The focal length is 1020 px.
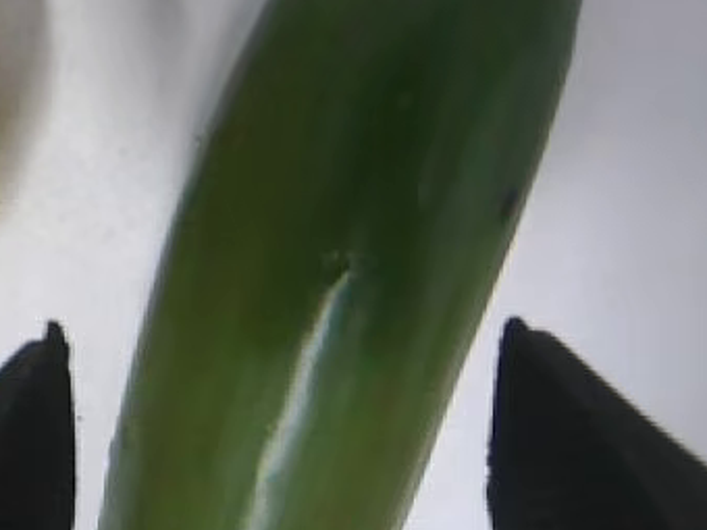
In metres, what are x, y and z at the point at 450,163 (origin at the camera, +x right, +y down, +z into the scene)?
(0.013, -0.013, 0.133)

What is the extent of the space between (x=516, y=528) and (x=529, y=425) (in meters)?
0.013

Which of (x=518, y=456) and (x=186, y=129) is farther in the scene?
(x=186, y=129)

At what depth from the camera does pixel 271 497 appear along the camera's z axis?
14.4cm

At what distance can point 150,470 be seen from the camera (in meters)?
0.153

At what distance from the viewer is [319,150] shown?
0.132 m

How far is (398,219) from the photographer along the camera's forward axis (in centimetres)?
13.4

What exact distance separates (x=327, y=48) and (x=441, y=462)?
9.1 cm

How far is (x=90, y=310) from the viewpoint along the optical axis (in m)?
0.184

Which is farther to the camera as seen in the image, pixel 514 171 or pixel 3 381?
pixel 514 171

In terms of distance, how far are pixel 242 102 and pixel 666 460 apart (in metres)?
0.074

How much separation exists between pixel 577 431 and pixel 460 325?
0.054m

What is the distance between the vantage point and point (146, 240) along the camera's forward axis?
17.7 cm

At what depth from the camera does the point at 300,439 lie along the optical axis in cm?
14.1

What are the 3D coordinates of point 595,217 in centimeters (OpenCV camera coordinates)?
(4.0, -0.8, 17.0)

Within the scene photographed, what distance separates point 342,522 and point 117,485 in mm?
38

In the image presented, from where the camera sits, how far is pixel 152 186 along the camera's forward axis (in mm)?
173

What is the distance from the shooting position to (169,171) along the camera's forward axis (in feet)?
0.564

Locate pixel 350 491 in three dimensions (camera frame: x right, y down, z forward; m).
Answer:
(-0.001, 0.032, 0.147)

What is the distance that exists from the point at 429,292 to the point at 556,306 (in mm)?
45

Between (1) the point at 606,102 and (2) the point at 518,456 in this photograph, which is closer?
(2) the point at 518,456
